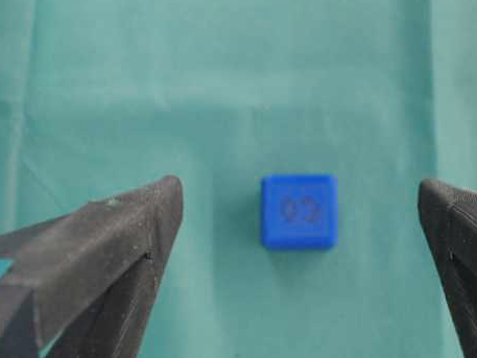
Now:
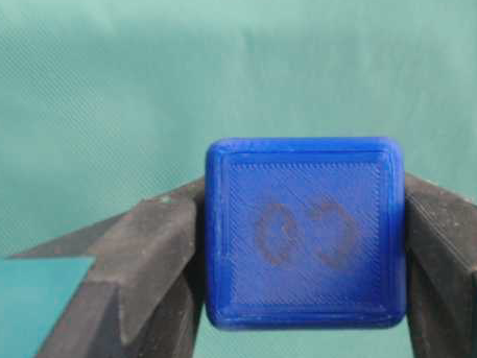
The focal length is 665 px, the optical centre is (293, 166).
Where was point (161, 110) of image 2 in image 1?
[197, 159]
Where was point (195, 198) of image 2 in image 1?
on the gripper
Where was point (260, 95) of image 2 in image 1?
[260, 149]
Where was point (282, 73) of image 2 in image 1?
[274, 134]
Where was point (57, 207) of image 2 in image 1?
hidden
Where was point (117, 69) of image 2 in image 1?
[169, 133]
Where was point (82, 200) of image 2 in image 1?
hidden
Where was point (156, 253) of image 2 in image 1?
on the gripper
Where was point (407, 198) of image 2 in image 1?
on the gripper
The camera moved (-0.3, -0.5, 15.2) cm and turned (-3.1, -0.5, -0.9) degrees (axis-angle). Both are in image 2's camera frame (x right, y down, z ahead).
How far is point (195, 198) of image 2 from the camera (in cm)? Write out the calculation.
Match in image 1: it moves with the camera, so can't triangulate
Estimated depth ≈ 14.2 cm
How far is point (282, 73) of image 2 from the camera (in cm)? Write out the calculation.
Match in image 1: (274, 134)
Lens distortion: small
Corrected for the turn = (274, 134) rotated by (3.1, 0.5, 0.9) degrees = (281, 98)
Parallax in y = 98 − 73 = 25 px
Pixels from centre = 98 − 166 = -68 px
Depth = (focal length × move down − pixels from centre × move ahead) ÷ parallax = (665 × (-0.5) − (-68) × 15.2) ÷ 25 = (-332.5 − (-1033.6)) ÷ 25 = 701.1 ÷ 25 = 28.0 cm
